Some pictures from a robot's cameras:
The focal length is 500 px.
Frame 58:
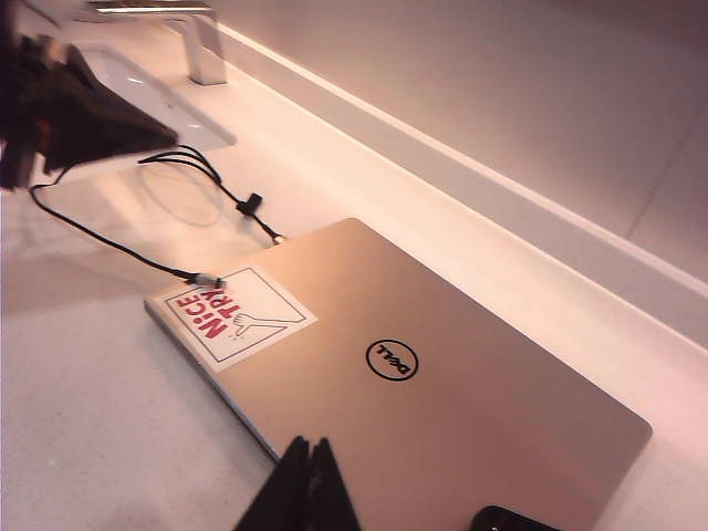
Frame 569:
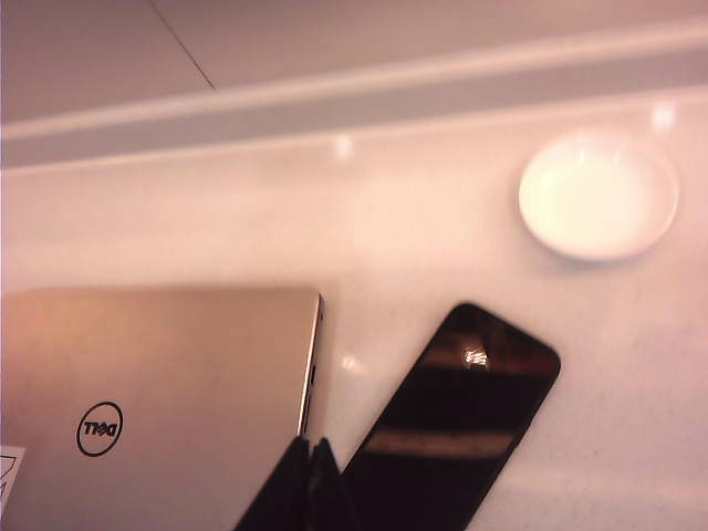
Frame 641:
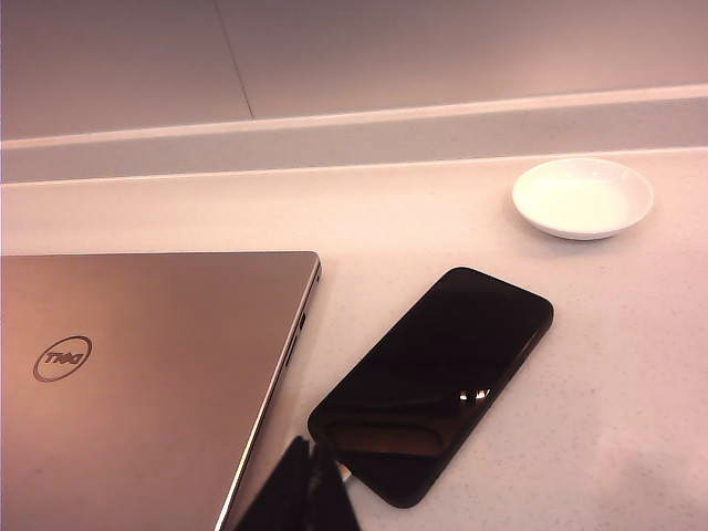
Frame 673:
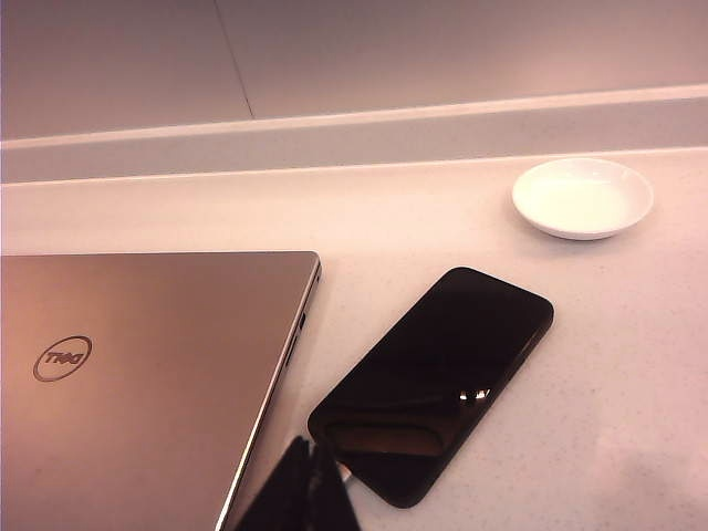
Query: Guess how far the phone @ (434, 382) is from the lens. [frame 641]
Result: 30.3 centimeters
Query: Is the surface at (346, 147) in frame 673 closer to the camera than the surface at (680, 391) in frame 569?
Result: no
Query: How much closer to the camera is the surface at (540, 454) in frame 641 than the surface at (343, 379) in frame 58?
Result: 8.7 centimeters
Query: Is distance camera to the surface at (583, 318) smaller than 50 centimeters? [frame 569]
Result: yes
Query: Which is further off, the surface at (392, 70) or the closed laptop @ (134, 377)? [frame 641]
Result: the surface at (392, 70)
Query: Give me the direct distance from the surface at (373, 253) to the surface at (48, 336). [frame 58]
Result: 27.3 centimeters
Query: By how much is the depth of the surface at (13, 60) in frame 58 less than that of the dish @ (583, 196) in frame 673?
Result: 11.2 centimeters
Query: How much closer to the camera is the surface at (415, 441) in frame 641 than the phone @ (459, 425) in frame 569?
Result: 4.9 centimeters
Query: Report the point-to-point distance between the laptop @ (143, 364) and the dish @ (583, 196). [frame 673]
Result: 36.1 centimeters
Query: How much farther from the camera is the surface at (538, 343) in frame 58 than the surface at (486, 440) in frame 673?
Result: 17.2 centimeters
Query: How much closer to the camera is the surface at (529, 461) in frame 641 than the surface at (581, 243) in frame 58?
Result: 27.0 centimeters
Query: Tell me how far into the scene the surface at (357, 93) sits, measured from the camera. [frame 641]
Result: 49.9 centimeters
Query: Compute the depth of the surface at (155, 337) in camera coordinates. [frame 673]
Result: 35.7 centimeters
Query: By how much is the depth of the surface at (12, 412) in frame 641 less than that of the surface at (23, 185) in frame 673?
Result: 31.1 centimeters
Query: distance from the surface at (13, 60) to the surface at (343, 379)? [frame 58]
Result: 29.2 centimeters
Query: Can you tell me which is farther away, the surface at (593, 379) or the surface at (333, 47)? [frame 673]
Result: the surface at (333, 47)
